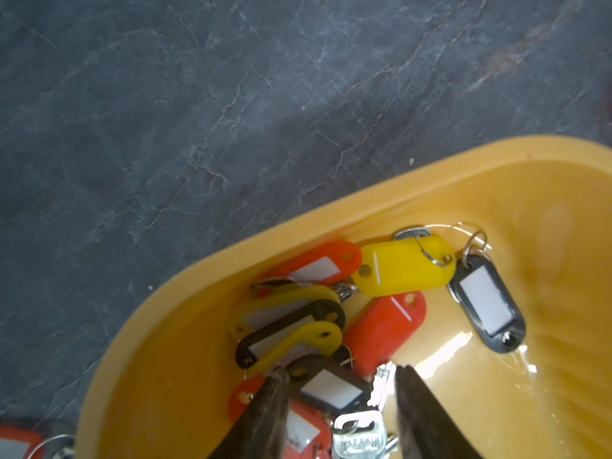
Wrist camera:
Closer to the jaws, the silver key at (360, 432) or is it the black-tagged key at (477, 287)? the silver key
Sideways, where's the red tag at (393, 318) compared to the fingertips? 24 mm right
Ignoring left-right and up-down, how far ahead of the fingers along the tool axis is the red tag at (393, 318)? approximately 25 mm
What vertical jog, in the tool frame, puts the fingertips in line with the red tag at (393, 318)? 3 mm up
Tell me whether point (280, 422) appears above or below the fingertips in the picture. below
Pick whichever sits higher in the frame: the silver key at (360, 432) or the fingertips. the fingertips
